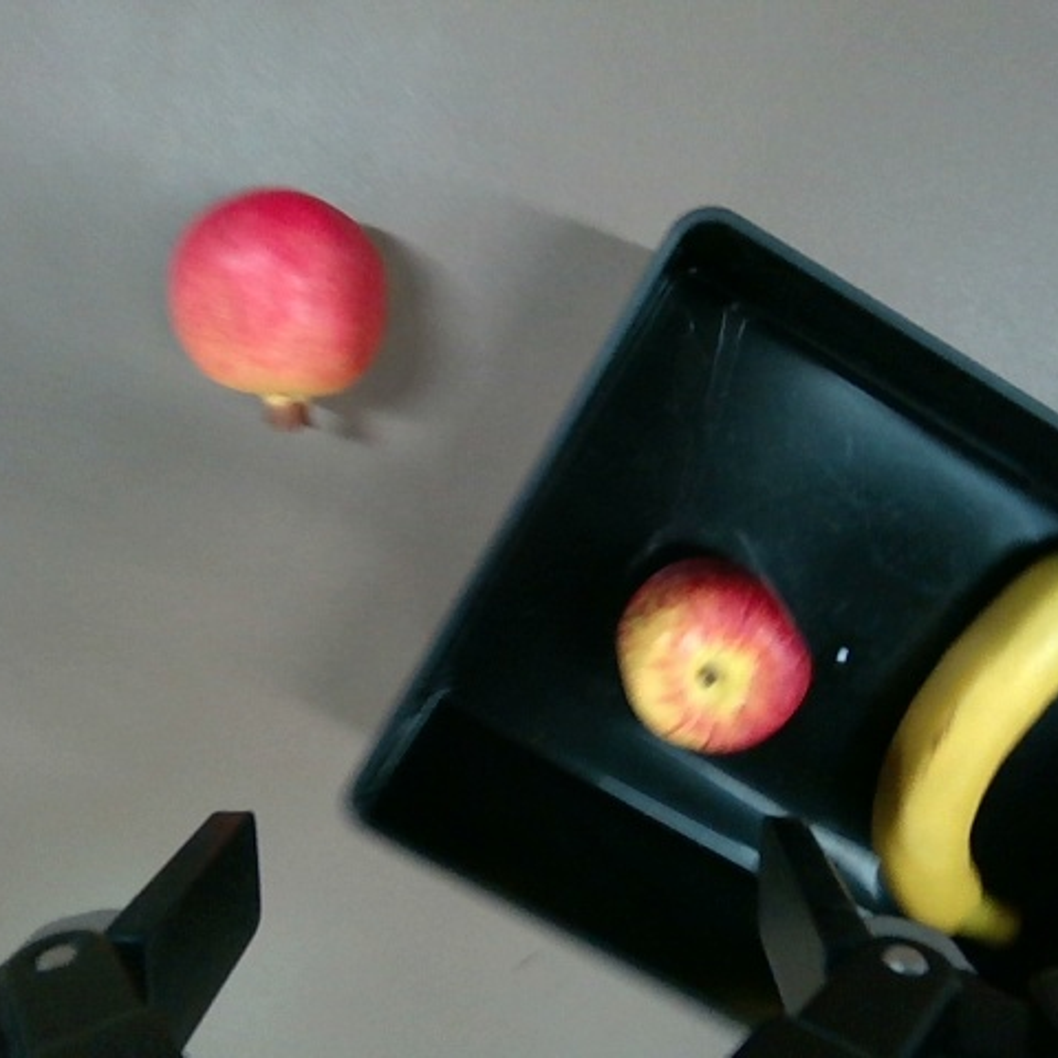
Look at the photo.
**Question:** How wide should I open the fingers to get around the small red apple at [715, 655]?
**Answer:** The estimated width of the small red apple at [715, 655] is 6.7 cm.

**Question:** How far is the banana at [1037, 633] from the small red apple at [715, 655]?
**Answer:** The straight-line distance between the banana at [1037, 633] and the small red apple at [715, 655] is 13.1 cm.

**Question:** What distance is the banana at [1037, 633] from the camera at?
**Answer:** The z-distance from the camera to the banana at [1037, 633] is 33.3 cm.

